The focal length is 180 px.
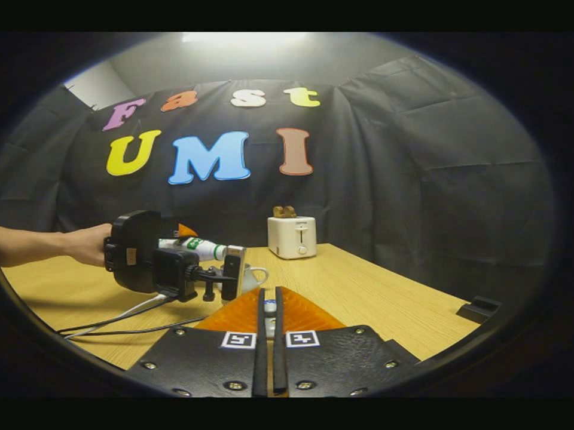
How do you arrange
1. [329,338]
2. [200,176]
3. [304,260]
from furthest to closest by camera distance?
[200,176]
[304,260]
[329,338]

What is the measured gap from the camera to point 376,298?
26.6cm

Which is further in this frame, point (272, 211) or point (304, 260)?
point (272, 211)

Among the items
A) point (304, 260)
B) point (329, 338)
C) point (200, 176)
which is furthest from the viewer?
point (200, 176)

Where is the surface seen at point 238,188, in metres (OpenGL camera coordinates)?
(-0.205, 0.132, -0.753)

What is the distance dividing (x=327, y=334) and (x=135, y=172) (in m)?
1.010

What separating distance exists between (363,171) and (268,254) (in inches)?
23.97

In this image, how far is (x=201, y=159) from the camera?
2.342 feet

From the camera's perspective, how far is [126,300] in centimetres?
20.0

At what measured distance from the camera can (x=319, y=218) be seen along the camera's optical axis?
0.829 meters

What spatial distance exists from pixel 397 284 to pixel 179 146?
1008 millimetres

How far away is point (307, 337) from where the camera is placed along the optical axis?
62 millimetres

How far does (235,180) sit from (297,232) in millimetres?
381

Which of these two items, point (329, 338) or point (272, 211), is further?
point (272, 211)

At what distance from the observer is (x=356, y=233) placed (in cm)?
78.7

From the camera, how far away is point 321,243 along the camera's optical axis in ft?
2.723

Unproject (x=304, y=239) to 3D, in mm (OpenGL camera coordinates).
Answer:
(56, -88, -584)

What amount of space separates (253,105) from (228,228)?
74.2cm

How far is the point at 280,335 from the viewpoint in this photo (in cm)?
6.9

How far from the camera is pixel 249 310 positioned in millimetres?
96

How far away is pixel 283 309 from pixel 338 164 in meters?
0.847

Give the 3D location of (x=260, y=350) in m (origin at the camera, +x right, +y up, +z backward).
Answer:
(-0.008, -0.068, -0.058)
